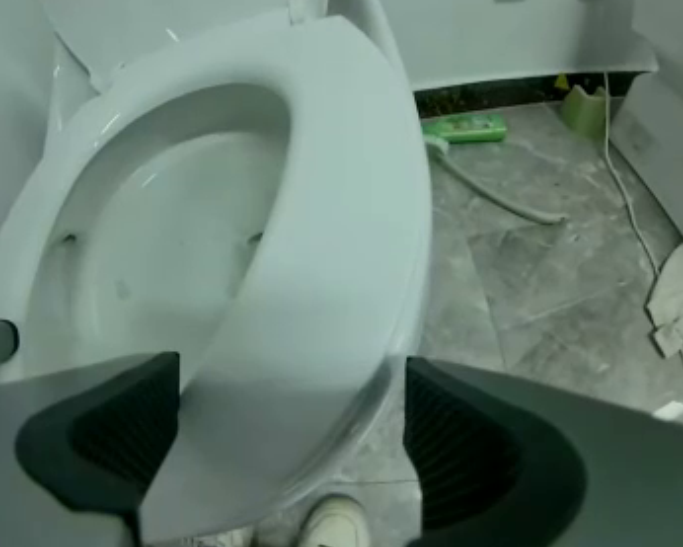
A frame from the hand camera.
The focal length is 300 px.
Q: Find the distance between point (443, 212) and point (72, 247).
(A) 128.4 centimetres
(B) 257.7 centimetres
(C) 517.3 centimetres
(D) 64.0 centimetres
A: D
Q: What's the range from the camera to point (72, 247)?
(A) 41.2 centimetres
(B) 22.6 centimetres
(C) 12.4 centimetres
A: B
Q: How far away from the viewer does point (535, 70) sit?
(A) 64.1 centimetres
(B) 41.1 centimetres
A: A
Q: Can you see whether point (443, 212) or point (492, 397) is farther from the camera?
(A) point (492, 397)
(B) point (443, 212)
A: B
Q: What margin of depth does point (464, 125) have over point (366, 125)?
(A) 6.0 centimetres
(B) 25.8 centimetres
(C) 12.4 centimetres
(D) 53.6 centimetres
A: D
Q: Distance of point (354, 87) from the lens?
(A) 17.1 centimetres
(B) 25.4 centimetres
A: A
